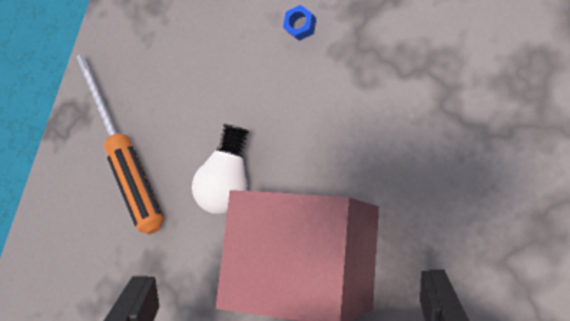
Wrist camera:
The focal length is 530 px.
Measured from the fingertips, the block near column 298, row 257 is 1.0 in away.
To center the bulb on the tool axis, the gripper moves 1.2 in to the left and 0.0 in up.
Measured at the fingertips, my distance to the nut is 5.2 in.
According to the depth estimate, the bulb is 8.4 in from the camera.
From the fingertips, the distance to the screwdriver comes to 4.9 in.
